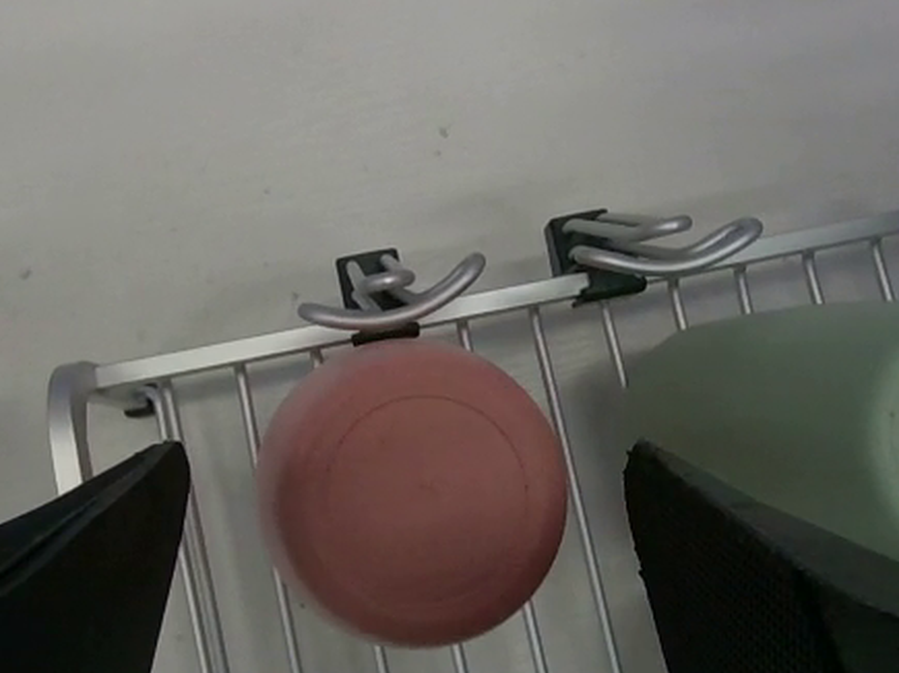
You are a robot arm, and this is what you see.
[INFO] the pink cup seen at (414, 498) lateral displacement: 0.2 cm right
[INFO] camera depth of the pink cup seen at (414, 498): 14.6 cm
